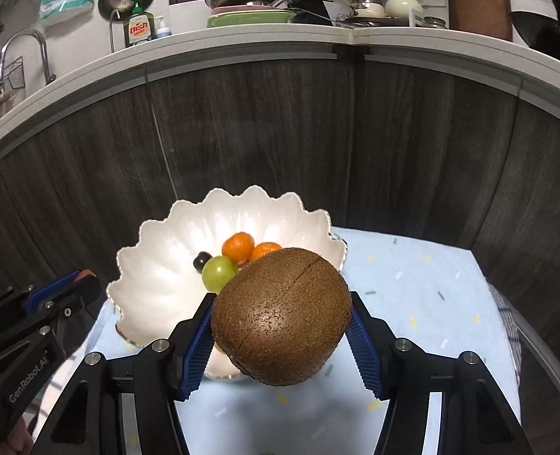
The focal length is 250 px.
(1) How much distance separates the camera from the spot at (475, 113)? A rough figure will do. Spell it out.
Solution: Twenty-six centimetres.
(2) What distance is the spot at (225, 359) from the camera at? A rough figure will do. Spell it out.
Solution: Twenty-two centimetres.
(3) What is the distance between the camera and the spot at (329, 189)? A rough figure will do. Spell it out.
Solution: Sixty-five centimetres.
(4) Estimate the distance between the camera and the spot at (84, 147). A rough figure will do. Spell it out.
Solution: Thirty-four centimetres.
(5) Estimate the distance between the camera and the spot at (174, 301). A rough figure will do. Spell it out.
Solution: Twenty-nine centimetres.
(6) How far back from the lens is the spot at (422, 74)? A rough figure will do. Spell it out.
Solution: Thirty-two centimetres.
